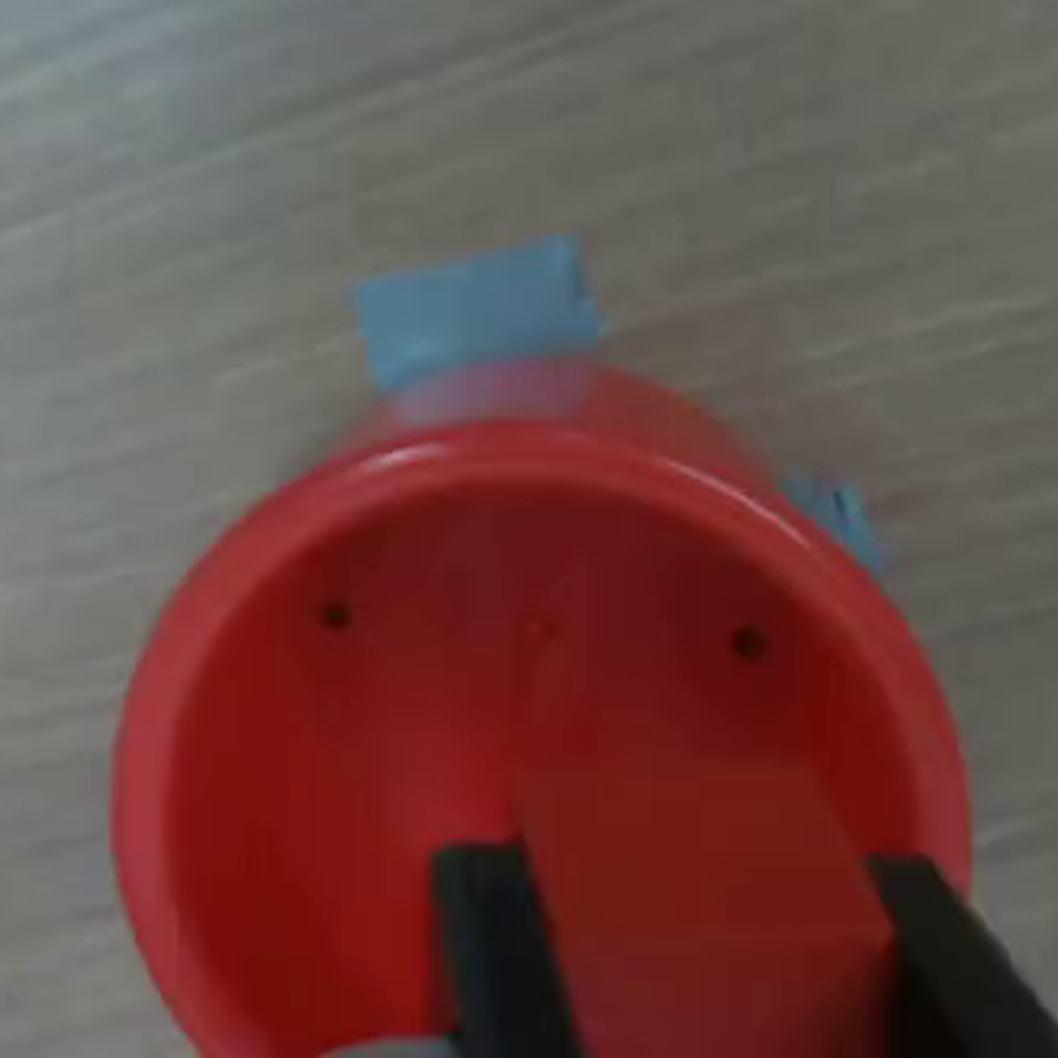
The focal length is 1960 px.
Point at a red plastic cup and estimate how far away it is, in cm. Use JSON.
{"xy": [541, 567], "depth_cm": 28.5}
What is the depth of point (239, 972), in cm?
23.5
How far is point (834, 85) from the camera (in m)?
0.272
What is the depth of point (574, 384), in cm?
25.4
